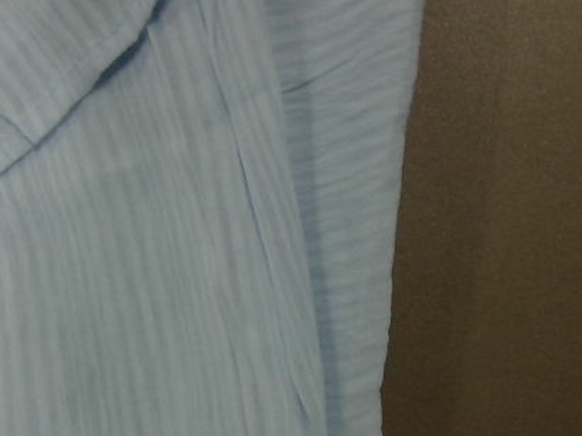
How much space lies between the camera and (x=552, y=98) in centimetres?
18.8

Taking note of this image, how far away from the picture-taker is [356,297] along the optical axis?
0.174 metres

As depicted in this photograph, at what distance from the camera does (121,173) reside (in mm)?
194

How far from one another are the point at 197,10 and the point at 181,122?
3.5cm

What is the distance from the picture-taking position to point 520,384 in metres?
0.180

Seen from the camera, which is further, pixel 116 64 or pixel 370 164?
pixel 116 64

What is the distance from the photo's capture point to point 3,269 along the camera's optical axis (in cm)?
19.3

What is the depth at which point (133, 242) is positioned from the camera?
0.624 ft

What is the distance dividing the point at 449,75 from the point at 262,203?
64 millimetres

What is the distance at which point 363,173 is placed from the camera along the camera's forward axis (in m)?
0.178

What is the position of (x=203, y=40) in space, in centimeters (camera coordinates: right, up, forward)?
(-2.6, 5.3, 19.7)

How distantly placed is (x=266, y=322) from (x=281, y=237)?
0.024 m

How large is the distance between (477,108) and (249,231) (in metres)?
0.073

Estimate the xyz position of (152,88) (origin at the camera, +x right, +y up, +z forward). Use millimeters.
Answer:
(-42, 39, 197)

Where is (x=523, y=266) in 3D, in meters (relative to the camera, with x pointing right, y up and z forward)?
(0.063, -0.014, 0.183)

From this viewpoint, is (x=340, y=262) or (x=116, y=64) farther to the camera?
(x=116, y=64)

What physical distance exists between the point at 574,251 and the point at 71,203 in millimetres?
144

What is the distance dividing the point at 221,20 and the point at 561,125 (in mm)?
101

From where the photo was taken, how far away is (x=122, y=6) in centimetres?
20.2

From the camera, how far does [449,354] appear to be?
0.600ft
